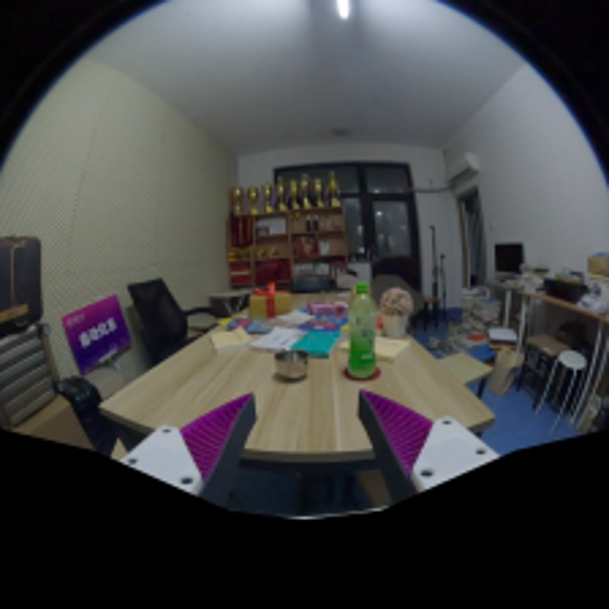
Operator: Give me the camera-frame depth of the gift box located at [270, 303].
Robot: Looks like 1.14 m.
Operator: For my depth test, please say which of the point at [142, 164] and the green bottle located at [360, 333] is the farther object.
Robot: The farther one is the point at [142, 164].
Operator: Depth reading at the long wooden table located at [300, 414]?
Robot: 0.40 m, roughly.
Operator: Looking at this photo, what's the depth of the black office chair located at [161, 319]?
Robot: Somewhere near 1.64 m.
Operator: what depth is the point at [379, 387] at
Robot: Roughly 0.47 m.
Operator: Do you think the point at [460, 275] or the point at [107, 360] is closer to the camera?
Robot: Should be the point at [107, 360].
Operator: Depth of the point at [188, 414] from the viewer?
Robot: Roughly 0.38 m from the viewpoint.
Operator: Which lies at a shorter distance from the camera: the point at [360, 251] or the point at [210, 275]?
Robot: Pretty sure it's the point at [210, 275].
